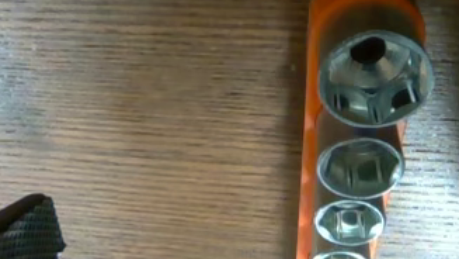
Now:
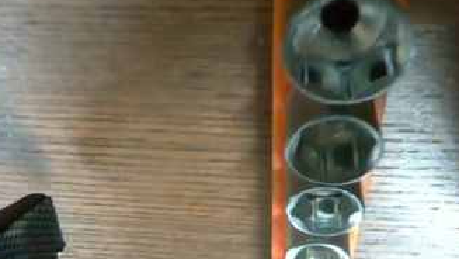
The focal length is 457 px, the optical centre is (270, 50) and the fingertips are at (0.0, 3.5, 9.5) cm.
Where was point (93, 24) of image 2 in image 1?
[144, 48]
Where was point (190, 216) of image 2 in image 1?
[220, 224]
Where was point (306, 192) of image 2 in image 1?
[333, 204]
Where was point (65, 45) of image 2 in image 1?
[117, 66]
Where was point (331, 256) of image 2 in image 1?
out of view
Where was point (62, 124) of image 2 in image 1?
[109, 137]
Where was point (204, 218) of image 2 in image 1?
[232, 227]
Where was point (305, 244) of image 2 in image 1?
[330, 252]
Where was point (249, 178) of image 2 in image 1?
[276, 190]
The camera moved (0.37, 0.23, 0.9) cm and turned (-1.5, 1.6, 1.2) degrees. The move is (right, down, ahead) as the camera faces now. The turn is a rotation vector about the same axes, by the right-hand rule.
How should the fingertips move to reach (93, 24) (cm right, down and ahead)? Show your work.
Match in image 1: (144, 48)
Lens distortion: small
Without the rotation = (144, 48) rotated by (1.5, -1.6, -1.2) degrees = (130, 39)
Shift in x = 130 - 93 = 37 px
Pixels from centre = 130 - 270 = -140 px
Depth = (focal length * move right - pixels from centre * move ahead) / shift = (457 * 0.37 - (-140) * 0.9) / 37 = (169.09 - (-126)) / 37 = 295.09 / 37 = 8.0 cm
Right of the camera = (x - centre x) * depth / focal length = (93 - 270) * 8.0 / 457 = -3.1 cm
Down from the camera = (y - centre y) * depth / focal length = (24 - 50) * 8.0 / 457 = -0.5 cm
Offset = (right, down, depth) - fingertips = (-3.1, -0.5, 8.0) - (0.0, 3.5, 9.5) = (-3.1, -4.0, -1.5) cm
If I closed now, would that point be between the fingertips? no
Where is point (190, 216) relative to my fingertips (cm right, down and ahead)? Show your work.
Match in image 1: (220, 224)
Lens distortion: small
Without the rotation = (220, 224) rotated by (1.5, -1.6, -1.2) degrees = (211, 212)
Shift in x = 211 - 190 = 21 px
Pixels from centre = 211 - 270 = -59 px
Depth = (focal length * move right - pixels from centre * move ahead) / shift = (457 * 0.37 - (-59) * 0.9) / 21 = (169.09 - (-53.1)) / 21 = 222.19 / 21 = 10.6 cm
Right of the camera = (x - centre x) * depth / focal length = (190 - 270) * 10.6 / 457 = -1.9 cm
Down from the camera = (y - centre y) * depth / focal length = (216 - 50) * 10.6 / 457 = 3.9 cm
Offset = (right, down, depth) - fingertips = (-1.9, 3.9, 10.6) - (0.0, 3.5, 9.5) = (-1.9, 0.4, 1.1) cm
If I closed now, would that point be between the fingertips? maybe
